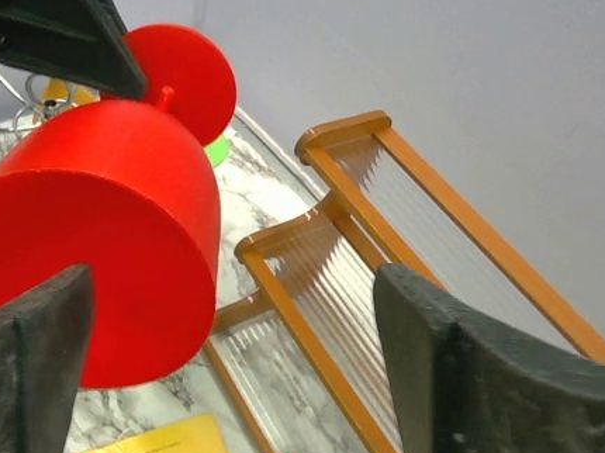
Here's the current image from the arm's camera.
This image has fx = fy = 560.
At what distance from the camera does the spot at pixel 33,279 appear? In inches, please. 6.1
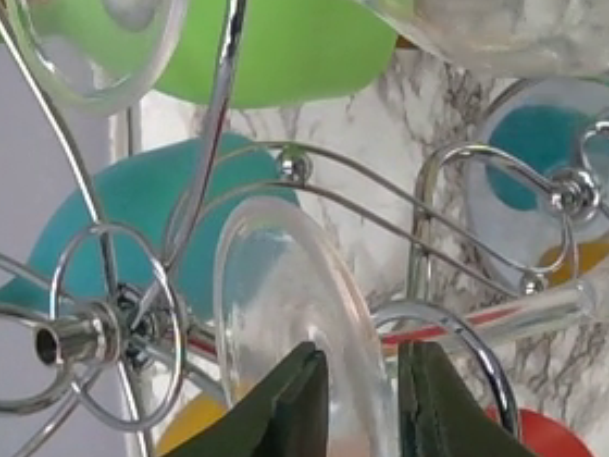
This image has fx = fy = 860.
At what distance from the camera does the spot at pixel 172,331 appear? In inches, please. 9.0
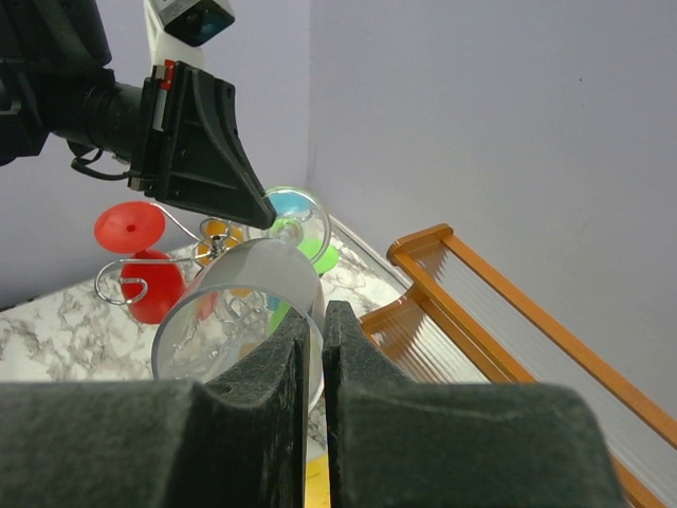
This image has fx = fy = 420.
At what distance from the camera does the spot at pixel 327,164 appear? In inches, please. 40.3
